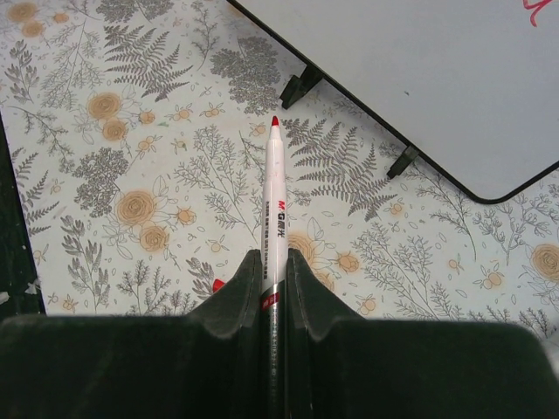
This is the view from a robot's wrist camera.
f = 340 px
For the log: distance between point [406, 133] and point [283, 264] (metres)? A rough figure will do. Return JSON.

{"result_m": 0.29}

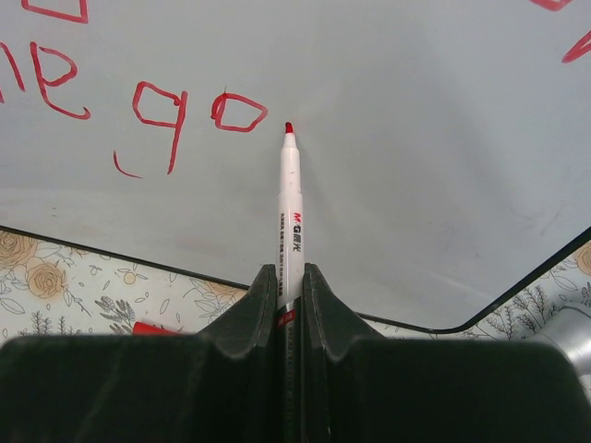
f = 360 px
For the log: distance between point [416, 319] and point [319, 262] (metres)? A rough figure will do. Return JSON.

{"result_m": 0.10}

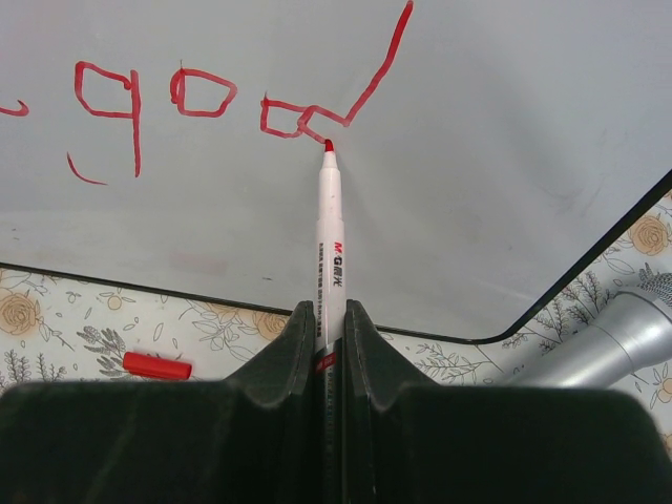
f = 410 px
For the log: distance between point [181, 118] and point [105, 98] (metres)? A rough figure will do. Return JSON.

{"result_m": 0.03}

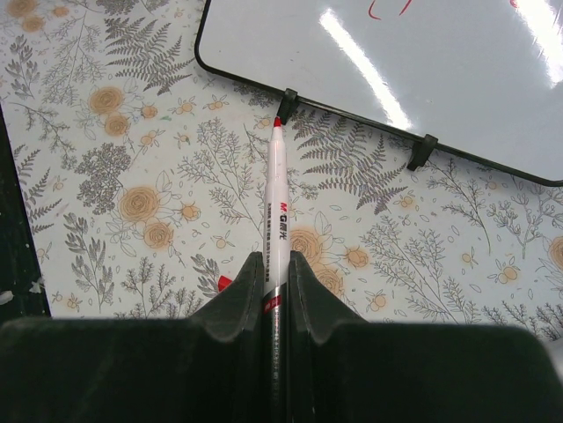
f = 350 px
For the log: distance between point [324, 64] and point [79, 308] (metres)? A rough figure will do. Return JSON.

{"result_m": 0.34}

